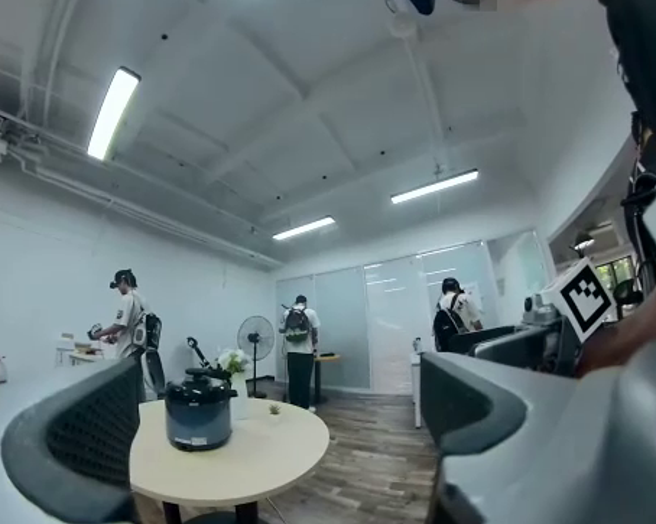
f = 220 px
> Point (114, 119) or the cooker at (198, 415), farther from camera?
point (114, 119)
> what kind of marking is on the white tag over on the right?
a black and white blocky square code
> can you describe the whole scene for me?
it's a white-walled room with strip lights on the ceiling and a wood-look floor, seen through a wide-angle camera with gripper jaws at the edges. a round table in front holds a dark pot-like cooker, some white flowers and a tiny plant. three people wearing backpacks are standing further back, and there's a standing fan near the wall.
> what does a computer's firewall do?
blocks unwanted network traffic
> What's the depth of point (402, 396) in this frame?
3.43 m
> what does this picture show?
a gripper's view of a round table with a cooker and flowers on it, in a bright room where a few people with backpacks are standing.
